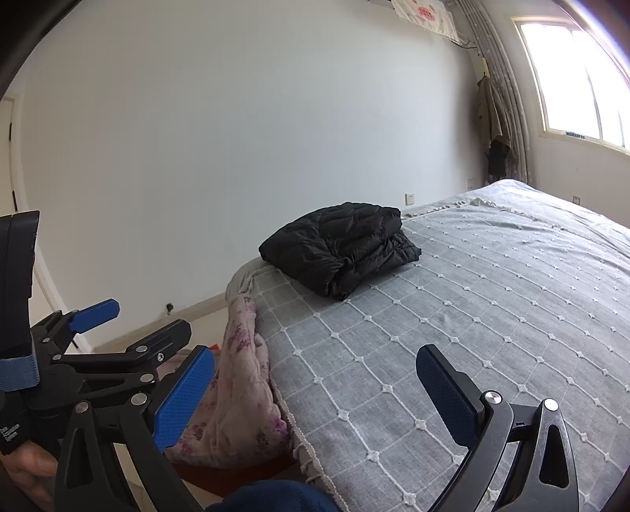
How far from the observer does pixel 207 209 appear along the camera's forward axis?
1.113 metres

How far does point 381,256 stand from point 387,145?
133.1cm

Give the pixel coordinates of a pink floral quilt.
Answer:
[240, 394]

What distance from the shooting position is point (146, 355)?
8.9 cm

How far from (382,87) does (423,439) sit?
69.67 inches

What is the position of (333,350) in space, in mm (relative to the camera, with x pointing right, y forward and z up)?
(24, 320, -97)

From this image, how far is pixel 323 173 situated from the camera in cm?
130.6

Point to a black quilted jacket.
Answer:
[342, 248]

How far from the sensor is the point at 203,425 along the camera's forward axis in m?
0.288

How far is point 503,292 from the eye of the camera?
35.5 cm

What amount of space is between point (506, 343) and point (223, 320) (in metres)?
1.298

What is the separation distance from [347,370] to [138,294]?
4.319 feet

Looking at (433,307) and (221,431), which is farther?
(433,307)

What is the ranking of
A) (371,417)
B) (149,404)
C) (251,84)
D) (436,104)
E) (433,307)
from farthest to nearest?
(436,104), (251,84), (433,307), (371,417), (149,404)

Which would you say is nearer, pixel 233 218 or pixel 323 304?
pixel 323 304

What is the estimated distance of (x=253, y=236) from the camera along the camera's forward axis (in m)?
1.288

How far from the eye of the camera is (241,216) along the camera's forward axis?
1214mm

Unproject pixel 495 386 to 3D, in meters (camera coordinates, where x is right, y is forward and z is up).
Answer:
(0.217, 0.214, -0.130)

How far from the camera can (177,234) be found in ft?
3.587
